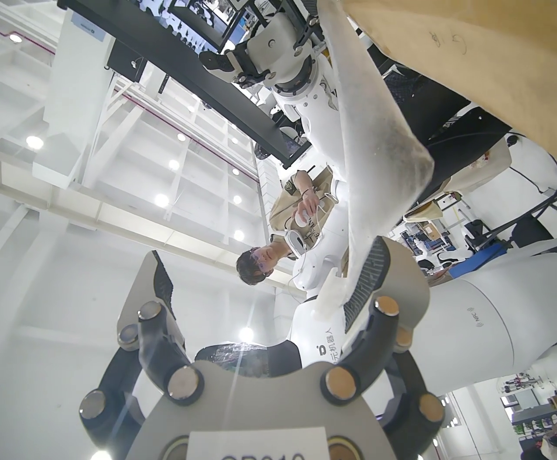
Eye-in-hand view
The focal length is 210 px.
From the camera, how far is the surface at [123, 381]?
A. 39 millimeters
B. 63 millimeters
B. 63 millimeters
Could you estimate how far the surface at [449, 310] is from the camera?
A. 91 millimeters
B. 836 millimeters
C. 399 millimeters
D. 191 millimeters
C. 399 millimeters
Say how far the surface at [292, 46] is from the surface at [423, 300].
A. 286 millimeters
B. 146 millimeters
A. 286 millimeters
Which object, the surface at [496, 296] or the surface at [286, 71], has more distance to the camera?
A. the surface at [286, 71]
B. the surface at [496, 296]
B. the surface at [496, 296]
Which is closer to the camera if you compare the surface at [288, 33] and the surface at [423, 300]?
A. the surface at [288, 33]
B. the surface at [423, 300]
B. the surface at [423, 300]
